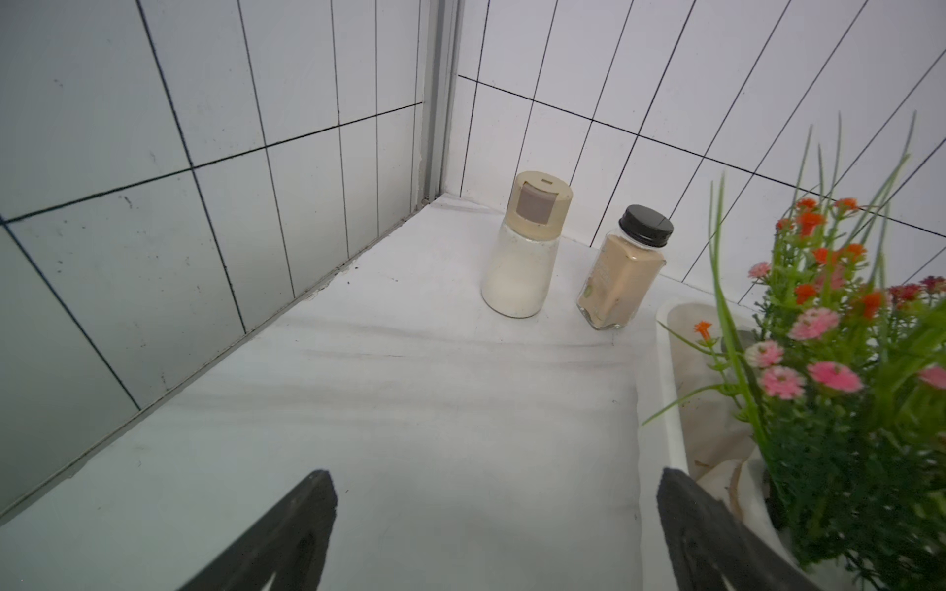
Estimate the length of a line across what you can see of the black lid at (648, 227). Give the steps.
Real span: about 3.7 cm
Edges: (624, 214), (668, 238)
Apparent span = sqrt((668 - 624)^2 + (238 - 214)^2) = 50 px
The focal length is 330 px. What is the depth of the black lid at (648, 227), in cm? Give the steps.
Distance = focal length * real span / apparent span = 330 * 3.7 / 50 = 24.4 cm
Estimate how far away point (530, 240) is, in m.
0.26
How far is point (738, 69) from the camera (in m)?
0.33
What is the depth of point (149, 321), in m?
0.22
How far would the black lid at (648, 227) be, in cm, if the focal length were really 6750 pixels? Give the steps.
Distance = focal length * real span / apparent span = 6750 * 3.7 / 50 = 499.5 cm
